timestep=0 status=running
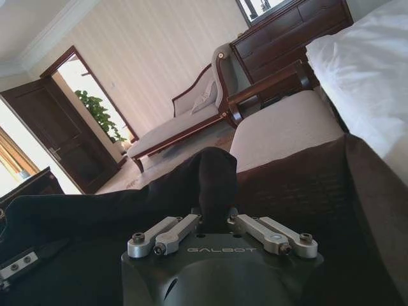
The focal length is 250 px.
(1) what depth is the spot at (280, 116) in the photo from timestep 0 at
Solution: about 1.22 m
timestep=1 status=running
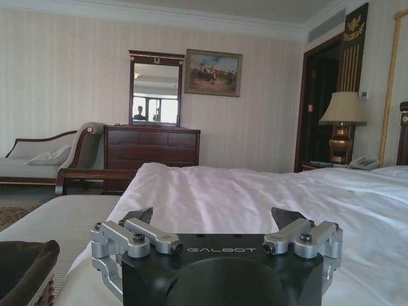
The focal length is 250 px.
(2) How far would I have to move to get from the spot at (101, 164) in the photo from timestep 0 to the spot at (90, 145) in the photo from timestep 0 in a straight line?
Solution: about 0.36 m
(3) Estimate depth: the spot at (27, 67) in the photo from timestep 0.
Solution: about 4.02 m
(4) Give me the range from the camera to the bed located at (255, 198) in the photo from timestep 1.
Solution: about 0.91 m
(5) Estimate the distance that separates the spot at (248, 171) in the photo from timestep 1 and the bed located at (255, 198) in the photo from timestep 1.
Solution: about 0.67 m
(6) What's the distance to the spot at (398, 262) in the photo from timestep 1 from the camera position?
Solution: about 0.52 m
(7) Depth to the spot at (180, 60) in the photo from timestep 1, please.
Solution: about 3.42 m
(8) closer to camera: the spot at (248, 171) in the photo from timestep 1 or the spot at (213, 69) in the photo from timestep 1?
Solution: the spot at (248, 171) in the photo from timestep 1
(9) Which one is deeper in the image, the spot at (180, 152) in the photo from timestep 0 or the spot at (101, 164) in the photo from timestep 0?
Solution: the spot at (101, 164) in the photo from timestep 0
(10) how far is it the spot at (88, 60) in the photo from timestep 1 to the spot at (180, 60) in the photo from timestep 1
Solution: about 1.20 m
